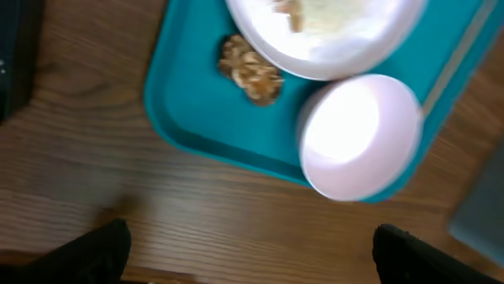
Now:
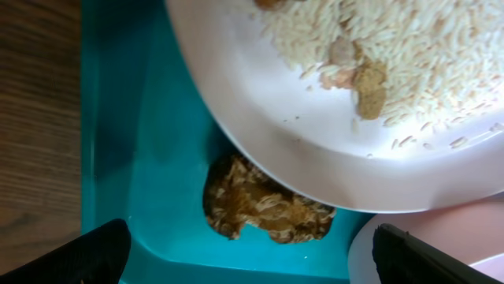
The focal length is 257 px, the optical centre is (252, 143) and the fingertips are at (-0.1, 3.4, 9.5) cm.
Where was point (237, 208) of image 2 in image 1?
[231, 60]
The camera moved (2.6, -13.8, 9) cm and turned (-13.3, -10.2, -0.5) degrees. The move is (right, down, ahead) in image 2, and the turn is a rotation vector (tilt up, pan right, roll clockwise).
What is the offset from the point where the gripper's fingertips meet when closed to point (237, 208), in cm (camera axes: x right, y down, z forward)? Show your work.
In image 1: (231, 60)
Lens distortion: small
With the camera's turn undone = (231, 60) rotated by (13.3, 10.2, 0.5) degrees = (278, -13)
Parallax in y = -13 − 208 = -221 px
Pixels from centre = -13 − 143 = -156 px
Depth = (focal length × move down − pixels from centre × move ahead) ÷ parallax = (257 × (-13.8) − (-156) × 9) ÷ (-221) = (-3546.6 − (-1404)) ÷ (-221) = -2142.6 ÷ (-221) = 9.7 cm
Right of the camera = (x − centre x) × depth ÷ focal length = (237 − 252) × 9.7 ÷ 257 = -0.6 cm
Down from the camera = (y − centre y) × depth ÷ focal length = (208 − 143) × 9.7 ÷ 257 = 2.5 cm
Offset = (right, down, depth) − fingertips = (-0.6, 2.5, 9.7) − (-0.1, 3.4, 9.5) = (-0.5, -0.9, 0.2) cm
Between the fingers? maybe
